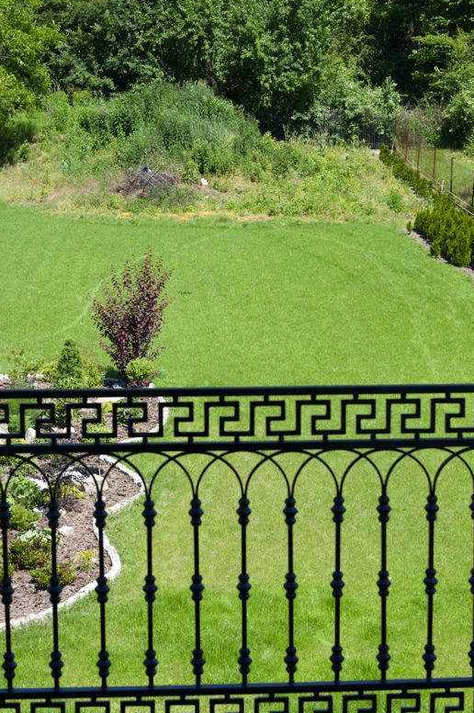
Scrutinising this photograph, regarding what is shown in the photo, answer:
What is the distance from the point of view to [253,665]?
679 centimetres

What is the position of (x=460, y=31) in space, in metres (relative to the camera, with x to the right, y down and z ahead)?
(6.43, -9.33, 33.57)

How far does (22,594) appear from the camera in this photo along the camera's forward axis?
7.54 metres

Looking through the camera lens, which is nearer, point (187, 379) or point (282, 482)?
point (282, 482)

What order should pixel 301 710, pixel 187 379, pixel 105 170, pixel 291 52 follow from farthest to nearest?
pixel 291 52 > pixel 105 170 > pixel 187 379 > pixel 301 710

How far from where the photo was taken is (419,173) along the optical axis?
2452 centimetres

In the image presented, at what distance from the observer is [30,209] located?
22.6 meters

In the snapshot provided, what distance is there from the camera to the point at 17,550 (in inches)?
306

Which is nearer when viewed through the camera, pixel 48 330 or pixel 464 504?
pixel 464 504

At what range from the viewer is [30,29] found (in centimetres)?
2650

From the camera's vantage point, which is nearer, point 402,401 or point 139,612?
point 402,401

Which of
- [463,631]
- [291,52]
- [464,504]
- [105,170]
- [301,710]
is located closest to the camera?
[301,710]

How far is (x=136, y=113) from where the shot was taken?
86.4ft

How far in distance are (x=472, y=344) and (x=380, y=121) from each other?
16.0m

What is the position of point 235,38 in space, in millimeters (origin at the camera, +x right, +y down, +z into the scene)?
(-35, -8040, 29513)

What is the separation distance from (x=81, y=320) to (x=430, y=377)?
475 cm

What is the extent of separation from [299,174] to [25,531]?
17396 millimetres

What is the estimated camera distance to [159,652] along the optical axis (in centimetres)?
695

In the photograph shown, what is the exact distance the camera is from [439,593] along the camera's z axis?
7816 mm

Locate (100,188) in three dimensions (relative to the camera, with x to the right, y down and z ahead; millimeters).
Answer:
(-2713, -3335, 23311)

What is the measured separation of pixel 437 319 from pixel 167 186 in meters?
9.14

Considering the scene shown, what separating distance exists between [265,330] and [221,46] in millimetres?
16558

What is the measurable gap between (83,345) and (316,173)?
38.5 ft
